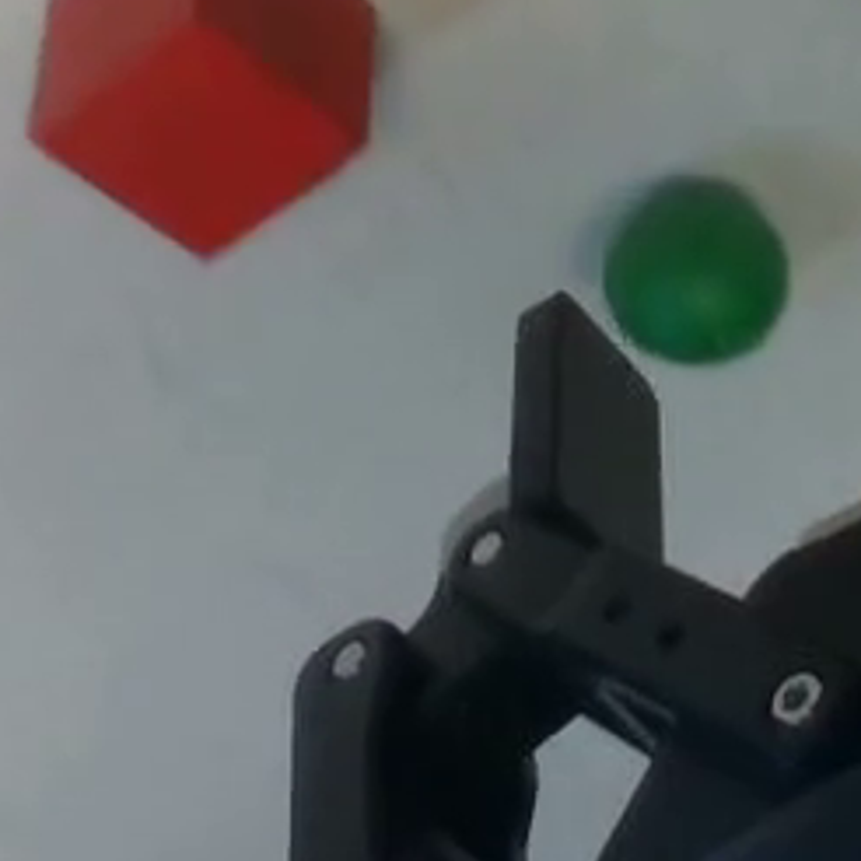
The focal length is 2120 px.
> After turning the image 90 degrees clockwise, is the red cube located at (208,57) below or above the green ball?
Above
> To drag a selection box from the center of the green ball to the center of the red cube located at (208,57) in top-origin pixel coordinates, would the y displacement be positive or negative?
Negative
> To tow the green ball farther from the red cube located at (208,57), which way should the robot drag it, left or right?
Right
